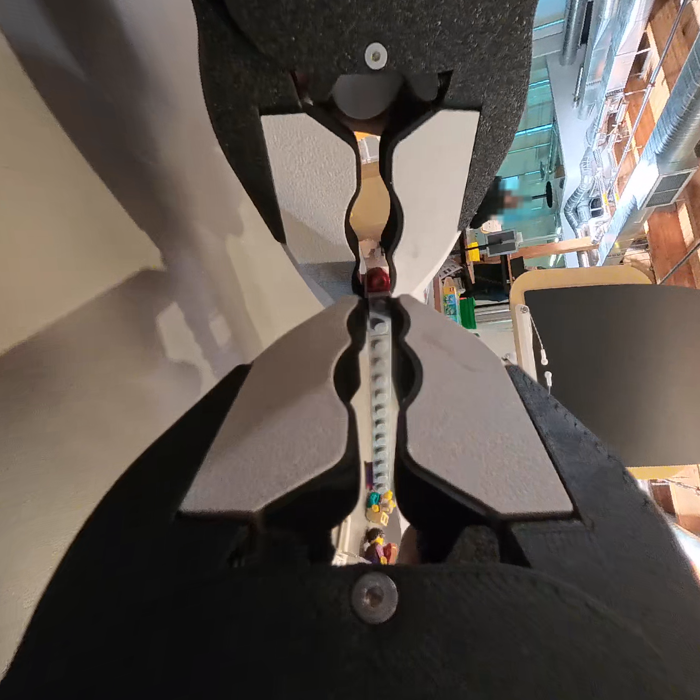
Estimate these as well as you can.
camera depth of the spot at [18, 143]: 11.7cm.
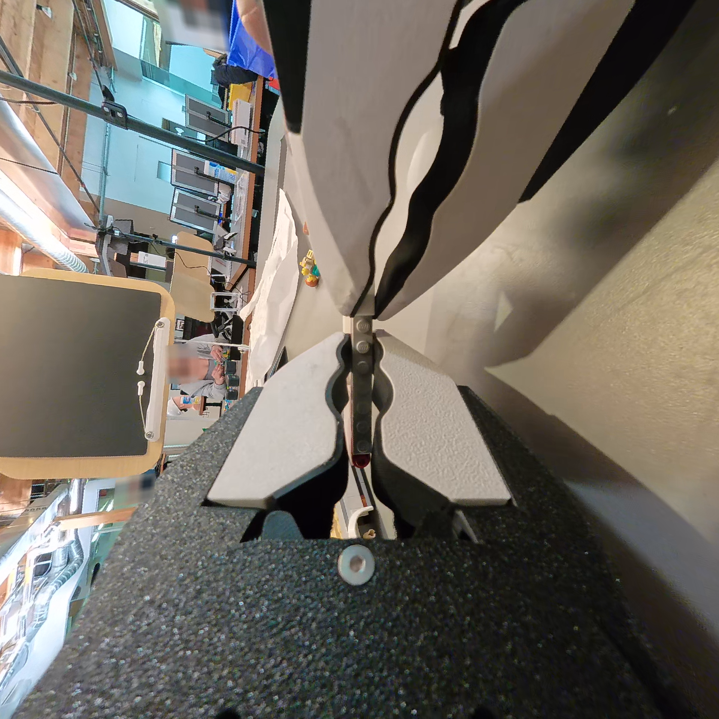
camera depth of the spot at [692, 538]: 7.9cm.
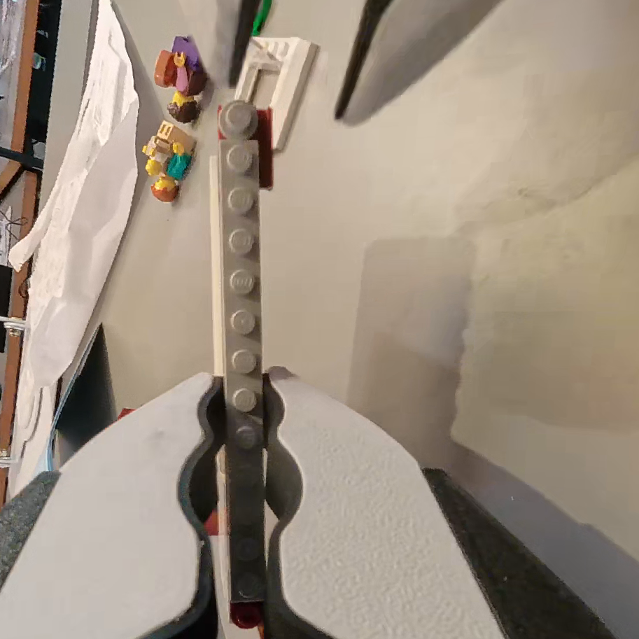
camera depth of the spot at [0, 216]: 191.7cm.
